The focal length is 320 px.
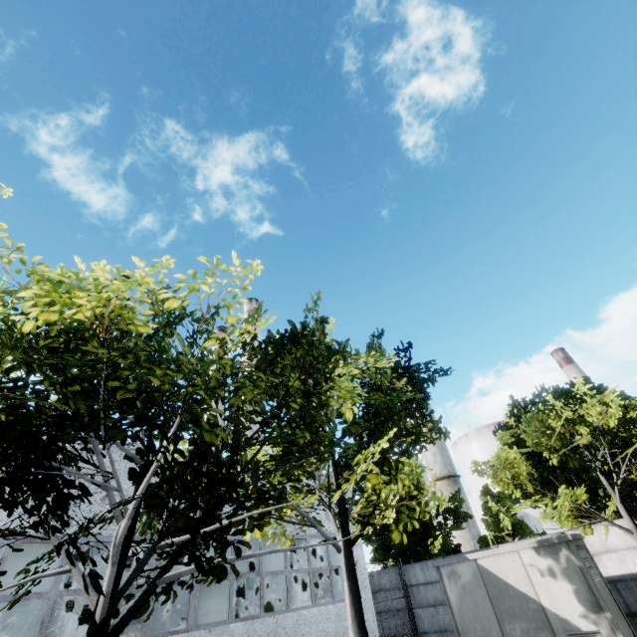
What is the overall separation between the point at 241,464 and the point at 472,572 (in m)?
12.6

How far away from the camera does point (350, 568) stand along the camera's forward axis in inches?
312

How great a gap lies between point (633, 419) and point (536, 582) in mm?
6666

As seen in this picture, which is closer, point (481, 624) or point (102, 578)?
point (102, 578)

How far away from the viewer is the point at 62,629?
14875 mm

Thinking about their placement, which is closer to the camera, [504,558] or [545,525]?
[504,558]

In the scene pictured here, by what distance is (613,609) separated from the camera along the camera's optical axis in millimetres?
10484

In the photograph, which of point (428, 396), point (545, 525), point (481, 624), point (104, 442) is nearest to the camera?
point (104, 442)

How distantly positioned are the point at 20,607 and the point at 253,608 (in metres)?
25.4

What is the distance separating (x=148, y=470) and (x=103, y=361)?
1717 mm

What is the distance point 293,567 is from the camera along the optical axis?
18734 millimetres

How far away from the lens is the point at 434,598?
1642cm

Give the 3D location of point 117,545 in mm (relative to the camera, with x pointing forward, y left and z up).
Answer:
(4328, 2725, -3091)

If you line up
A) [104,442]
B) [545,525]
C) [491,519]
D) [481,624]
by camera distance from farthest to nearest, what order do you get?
[545,525]
[491,519]
[481,624]
[104,442]

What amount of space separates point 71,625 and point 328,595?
12.4 m

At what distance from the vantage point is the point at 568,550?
1110 centimetres

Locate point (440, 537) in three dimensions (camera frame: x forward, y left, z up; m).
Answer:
(20.77, -7.95, -14.31)

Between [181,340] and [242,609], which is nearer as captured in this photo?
[181,340]

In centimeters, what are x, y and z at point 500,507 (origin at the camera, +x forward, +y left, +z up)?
(2280, -1300, -1350)

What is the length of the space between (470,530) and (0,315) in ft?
226

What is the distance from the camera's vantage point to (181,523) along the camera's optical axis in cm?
587

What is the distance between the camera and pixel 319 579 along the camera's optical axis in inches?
679

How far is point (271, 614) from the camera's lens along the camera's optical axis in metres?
11.7
